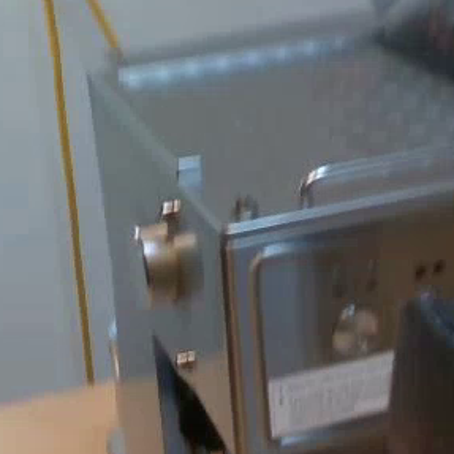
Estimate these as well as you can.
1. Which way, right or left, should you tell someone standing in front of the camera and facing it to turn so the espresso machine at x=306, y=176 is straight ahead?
left
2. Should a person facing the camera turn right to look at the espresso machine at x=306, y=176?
no
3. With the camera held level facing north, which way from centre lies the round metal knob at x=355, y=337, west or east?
east
